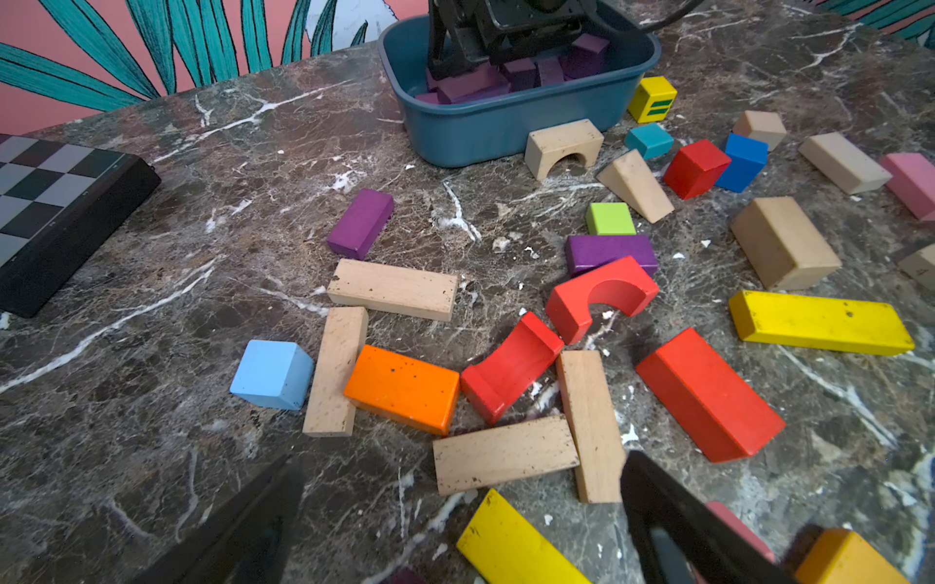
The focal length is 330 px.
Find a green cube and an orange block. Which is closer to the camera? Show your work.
Green cube: pixel (608, 217), depth ≈ 25.7 cm
Orange block: pixel (401, 388), depth ≈ 17.9 cm
Depths: 17.9 < 25.7
Answer: orange block
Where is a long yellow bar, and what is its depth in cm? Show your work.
Location: (784, 319)
Edge pixels: (819, 348), (824, 297)
Size in pixels = √((824 - 819)² + (348 - 297)²) = 51 px
Actual size ≈ 3.3 cm
Distance from the camera = focal length × actual size / size in pixels = 330 × 3.3 / 51 = 21.4 cm
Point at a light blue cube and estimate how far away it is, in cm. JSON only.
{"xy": [274, 372], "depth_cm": 18.5}
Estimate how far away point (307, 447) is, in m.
0.19
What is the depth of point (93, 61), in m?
0.38
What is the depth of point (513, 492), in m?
0.18
